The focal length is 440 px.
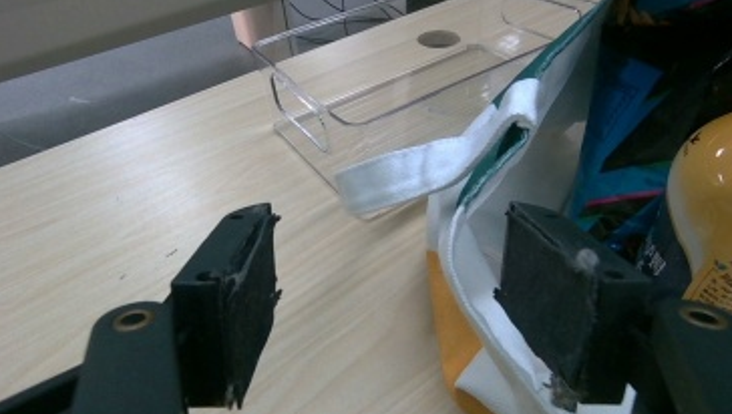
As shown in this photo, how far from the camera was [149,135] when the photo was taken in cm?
40.0

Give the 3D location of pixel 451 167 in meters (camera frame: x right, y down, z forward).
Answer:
(0.035, -0.016, 0.183)

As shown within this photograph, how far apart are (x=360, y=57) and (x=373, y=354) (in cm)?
34.7

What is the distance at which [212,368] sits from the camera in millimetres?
69

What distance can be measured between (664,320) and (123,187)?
37.3 cm

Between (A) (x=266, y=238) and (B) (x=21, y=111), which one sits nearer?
(A) (x=266, y=238)

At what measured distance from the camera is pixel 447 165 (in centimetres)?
18.4

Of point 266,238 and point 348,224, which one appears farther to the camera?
point 348,224

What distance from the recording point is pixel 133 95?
5.712 ft

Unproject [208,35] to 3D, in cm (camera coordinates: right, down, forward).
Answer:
(-77.8, -84.8, 212.7)

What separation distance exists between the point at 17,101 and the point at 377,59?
1.942 meters

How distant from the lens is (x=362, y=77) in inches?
17.72

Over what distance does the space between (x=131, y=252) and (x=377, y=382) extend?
19.2 centimetres

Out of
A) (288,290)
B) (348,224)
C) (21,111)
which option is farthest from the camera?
(21,111)

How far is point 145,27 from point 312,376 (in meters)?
1.454

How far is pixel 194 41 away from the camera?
2.084 metres

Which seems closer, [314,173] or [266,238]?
[266,238]

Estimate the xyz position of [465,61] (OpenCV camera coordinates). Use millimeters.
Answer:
(106, -155, 466)

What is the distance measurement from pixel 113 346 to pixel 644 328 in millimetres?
78

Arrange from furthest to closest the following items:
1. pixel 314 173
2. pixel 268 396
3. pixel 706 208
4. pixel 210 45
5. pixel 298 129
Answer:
pixel 210 45 > pixel 298 129 > pixel 314 173 > pixel 268 396 > pixel 706 208

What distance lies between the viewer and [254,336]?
0.080m

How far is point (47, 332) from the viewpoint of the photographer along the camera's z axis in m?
0.255

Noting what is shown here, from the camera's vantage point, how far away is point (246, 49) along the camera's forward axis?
6.538 feet
